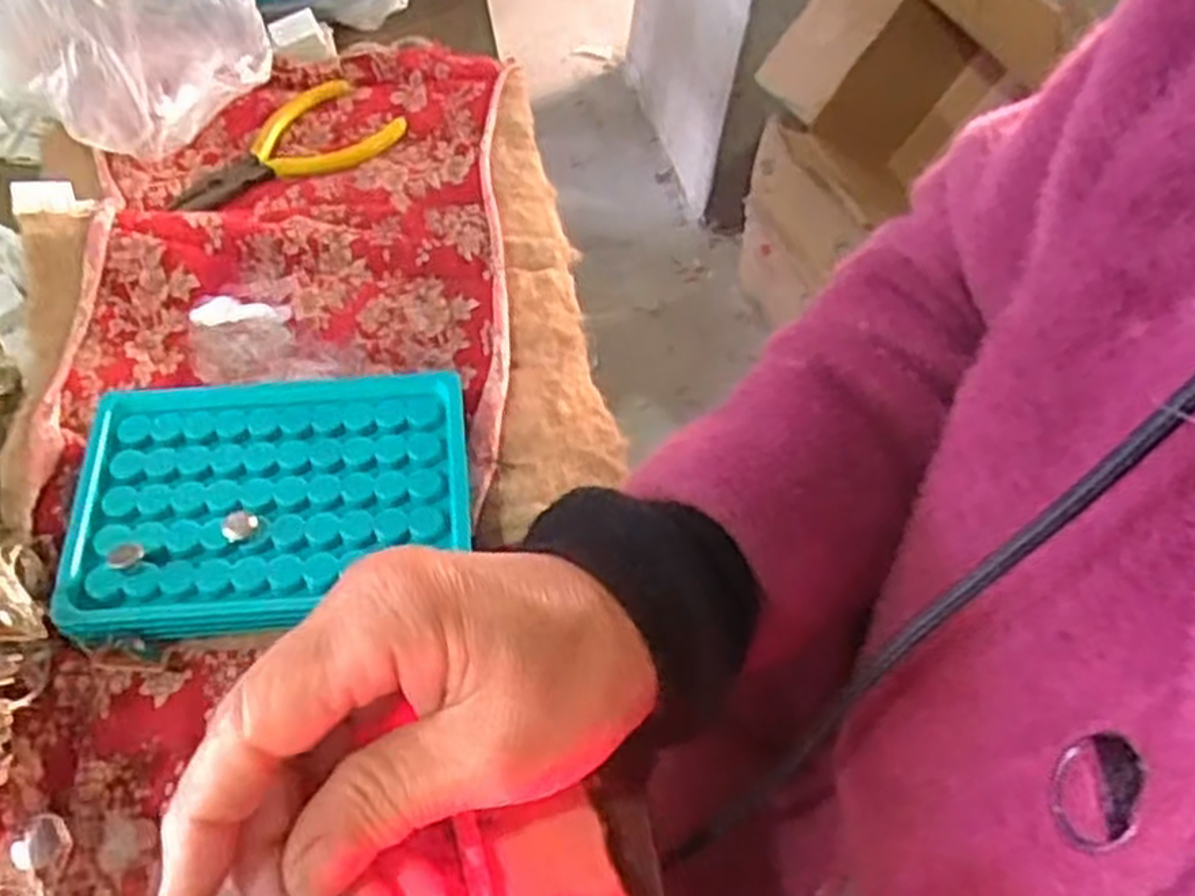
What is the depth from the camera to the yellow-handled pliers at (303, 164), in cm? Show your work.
Opposite edges: (169, 207), (407, 123)
True span parallel to the image plane ~ 12.4 cm
Apparent span = sqrt((407 - 169)**2 + (207 - 123)**2) = 252 px
Focal length ~ 990 px
Depth = focal length * true span / apparent span = 990 * 12.4 / 252 = 48.7 cm
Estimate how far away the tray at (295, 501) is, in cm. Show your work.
Opposite edges: (66, 526), (470, 501)
True span parallel to the image plane ~ 14.3 cm
Apparent span = sqrt((470 - 66)**2 + (526 - 501)**2) = 405 px
Depth = focal length * true span / apparent span = 990 * 14.3 / 405 = 35.0 cm
